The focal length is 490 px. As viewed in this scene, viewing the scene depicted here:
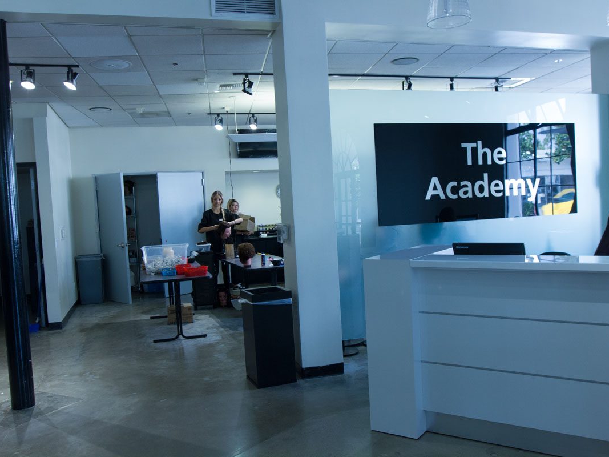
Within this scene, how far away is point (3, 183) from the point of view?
154 inches

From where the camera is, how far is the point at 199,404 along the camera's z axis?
387 cm

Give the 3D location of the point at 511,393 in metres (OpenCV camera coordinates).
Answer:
(1.21, 0.96, 2.86)

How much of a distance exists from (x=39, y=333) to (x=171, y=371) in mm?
2973

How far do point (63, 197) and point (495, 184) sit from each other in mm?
6492

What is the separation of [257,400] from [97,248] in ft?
20.8

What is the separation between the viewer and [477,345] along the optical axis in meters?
2.97

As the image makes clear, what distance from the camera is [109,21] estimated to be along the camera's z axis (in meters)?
4.08

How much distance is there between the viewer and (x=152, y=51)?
5145mm

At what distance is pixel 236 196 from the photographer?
10.4 m

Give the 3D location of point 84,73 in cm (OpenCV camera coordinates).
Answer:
(-256, -181, 577)

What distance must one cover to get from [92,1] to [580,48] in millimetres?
5204

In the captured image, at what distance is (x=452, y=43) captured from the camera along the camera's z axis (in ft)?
17.1

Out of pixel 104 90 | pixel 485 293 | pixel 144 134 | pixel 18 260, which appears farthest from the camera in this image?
pixel 144 134

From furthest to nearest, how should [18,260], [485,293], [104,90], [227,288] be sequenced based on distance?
1. [227,288]
2. [104,90]
3. [18,260]
4. [485,293]

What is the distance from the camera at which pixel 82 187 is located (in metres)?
9.11

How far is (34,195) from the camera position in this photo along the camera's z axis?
6932mm

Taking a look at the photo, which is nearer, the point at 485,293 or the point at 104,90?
the point at 485,293

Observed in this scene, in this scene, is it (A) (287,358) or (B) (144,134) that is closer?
(A) (287,358)

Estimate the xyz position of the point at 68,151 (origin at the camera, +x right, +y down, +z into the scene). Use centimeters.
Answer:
(-424, -138, 890)

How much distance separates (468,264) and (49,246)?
611cm

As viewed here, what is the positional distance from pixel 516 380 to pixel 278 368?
1.99 metres

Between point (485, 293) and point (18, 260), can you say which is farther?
point (18, 260)
